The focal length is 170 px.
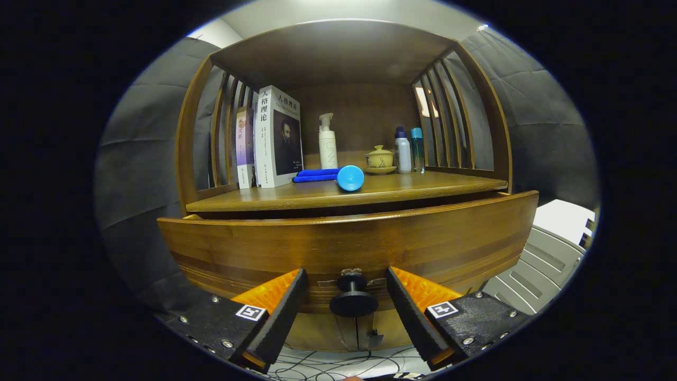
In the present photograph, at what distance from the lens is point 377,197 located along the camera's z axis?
19.4 centimetres

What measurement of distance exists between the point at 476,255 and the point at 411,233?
0.104m

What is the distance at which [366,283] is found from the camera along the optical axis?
0.133m

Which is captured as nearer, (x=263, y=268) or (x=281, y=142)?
(x=263, y=268)

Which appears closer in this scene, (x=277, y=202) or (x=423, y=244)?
(x=423, y=244)

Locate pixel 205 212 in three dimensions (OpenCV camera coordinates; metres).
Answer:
(-0.211, 0.026, 0.202)

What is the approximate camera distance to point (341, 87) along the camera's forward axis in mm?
478

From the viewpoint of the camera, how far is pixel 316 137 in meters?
0.518

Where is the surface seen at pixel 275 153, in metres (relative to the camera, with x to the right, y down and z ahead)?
(-0.144, -0.107, 0.338)

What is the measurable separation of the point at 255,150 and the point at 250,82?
27.9 centimetres

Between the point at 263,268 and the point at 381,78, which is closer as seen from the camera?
the point at 263,268

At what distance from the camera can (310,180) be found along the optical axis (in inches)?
15.15

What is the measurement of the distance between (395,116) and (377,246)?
1.738 ft

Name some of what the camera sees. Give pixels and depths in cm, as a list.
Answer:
- saucer (381, 170): 41.0 cm
- white pump bottle (327, 143): 41.8 cm
- countertop stand upright books (277, 137): 34.1 cm
- blue handle (316, 173): 39.0 cm

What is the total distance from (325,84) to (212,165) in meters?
0.466

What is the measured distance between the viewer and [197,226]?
0.443ft

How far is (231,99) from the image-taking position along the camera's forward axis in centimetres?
28.9

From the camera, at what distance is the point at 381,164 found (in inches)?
16.15
